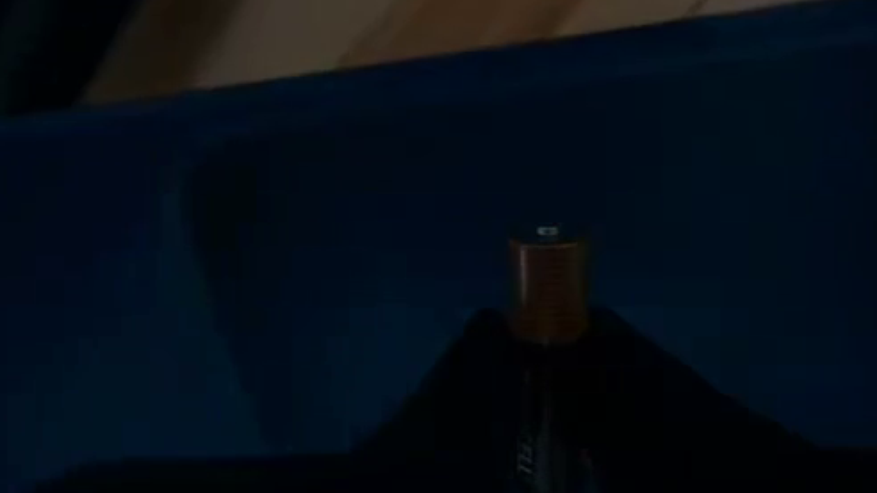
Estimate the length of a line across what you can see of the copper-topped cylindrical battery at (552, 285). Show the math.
Actual span ≈ 1.2 cm
Edge pixels: (514, 285), (587, 285)
Span in the image = 587 − 514 = 73 px
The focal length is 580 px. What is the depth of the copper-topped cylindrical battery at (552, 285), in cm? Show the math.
Depth = focal length × actual span ÷ span in the image = 580 × 1.2 ÷ 73 = 9.5 cm
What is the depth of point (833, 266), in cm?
12.2
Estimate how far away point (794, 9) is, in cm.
10.7
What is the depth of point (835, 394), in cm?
13.2
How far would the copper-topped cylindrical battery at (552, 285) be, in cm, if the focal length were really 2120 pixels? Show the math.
Depth = focal length × actual span ÷ span in the image = 2120 × 1.2 ÷ 73 = 34.8 cm
